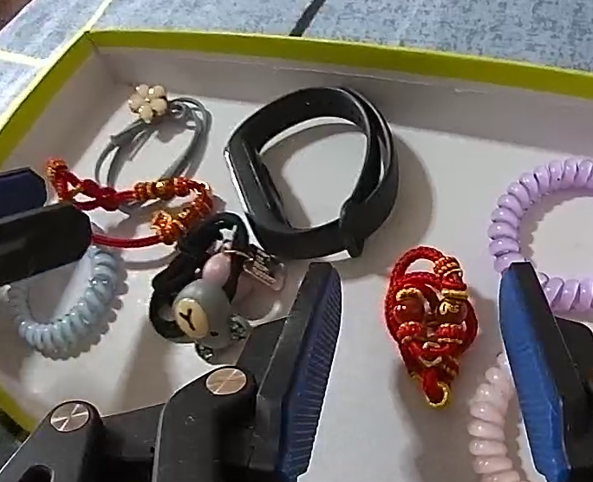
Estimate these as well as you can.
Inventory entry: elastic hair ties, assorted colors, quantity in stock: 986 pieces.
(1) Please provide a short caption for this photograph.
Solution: Gripper above assorted bands and hair ties
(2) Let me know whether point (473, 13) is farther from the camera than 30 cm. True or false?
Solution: False.
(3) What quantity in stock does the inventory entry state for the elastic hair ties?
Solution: 986 pieces
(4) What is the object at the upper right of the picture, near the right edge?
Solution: It is a light purple spiral hair tie that resembles a coiled cord.
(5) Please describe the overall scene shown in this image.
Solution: A shallow white box with a yellow-green rim holds a black fitness-style band, red braided cords with gold-colored details, and several hair ties, some of them coiled. A dark gripper with blue pads extends over the box from the lower part of the picture. The box rests on a grey-blue patterned surface.
